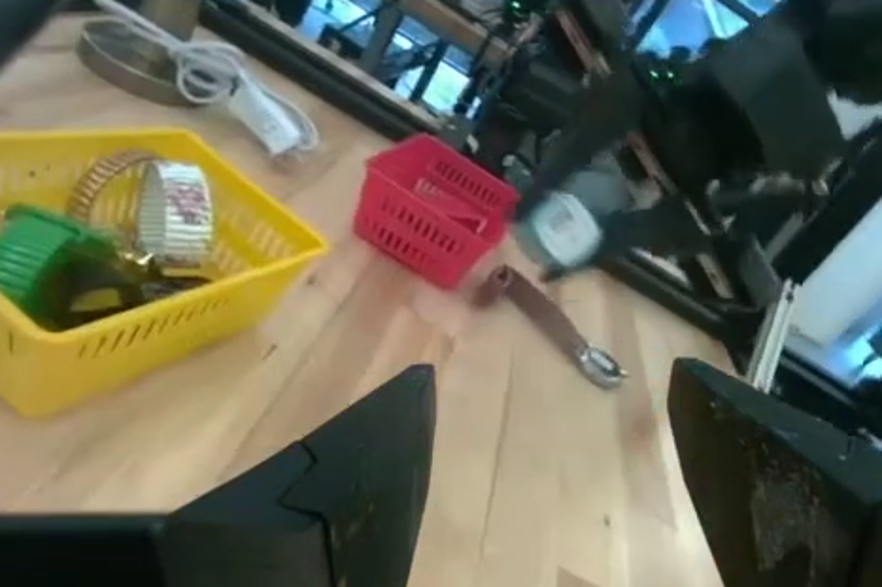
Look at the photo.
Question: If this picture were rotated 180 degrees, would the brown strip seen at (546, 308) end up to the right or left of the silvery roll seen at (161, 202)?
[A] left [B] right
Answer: A

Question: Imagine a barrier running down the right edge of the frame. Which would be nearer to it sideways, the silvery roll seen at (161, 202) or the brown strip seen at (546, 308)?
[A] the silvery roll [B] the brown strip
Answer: B

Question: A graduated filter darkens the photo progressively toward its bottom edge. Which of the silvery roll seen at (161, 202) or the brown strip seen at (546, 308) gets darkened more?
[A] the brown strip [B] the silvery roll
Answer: A

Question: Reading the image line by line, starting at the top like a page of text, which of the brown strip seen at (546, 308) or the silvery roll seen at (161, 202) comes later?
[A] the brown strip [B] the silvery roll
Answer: A

